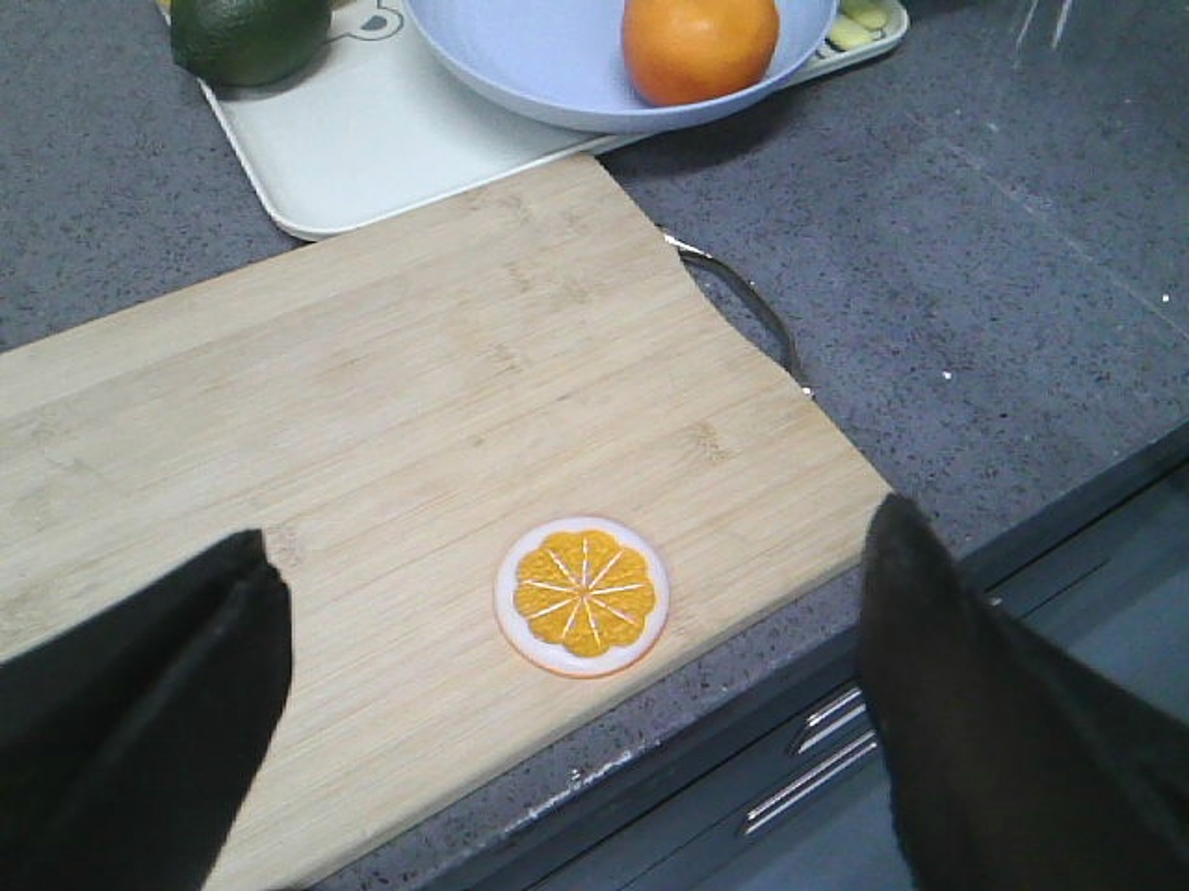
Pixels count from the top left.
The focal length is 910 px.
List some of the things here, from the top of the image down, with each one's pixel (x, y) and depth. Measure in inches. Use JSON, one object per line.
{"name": "orange fruit", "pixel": [673, 51], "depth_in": 17.6}
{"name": "blue bowl", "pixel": [552, 62], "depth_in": 20.3}
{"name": "white tray", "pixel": [374, 129], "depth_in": 18.8}
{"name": "wooden cutting board", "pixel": [394, 403], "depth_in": 13.9}
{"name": "orange slice coaster", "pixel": [580, 596], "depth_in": 12.0}

